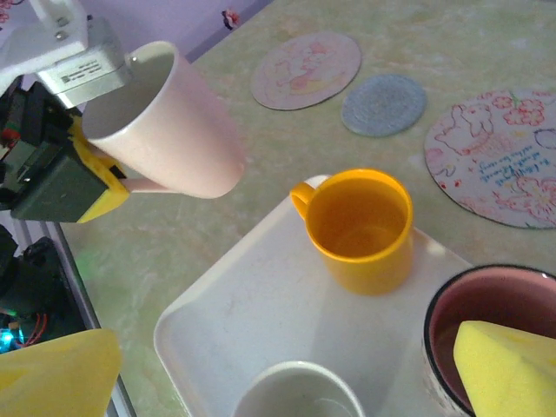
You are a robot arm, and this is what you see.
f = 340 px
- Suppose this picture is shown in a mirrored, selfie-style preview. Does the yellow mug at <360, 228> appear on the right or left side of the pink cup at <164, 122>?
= left
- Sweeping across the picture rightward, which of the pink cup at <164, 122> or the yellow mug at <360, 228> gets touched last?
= the yellow mug
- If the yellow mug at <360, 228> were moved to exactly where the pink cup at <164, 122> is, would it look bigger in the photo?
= yes
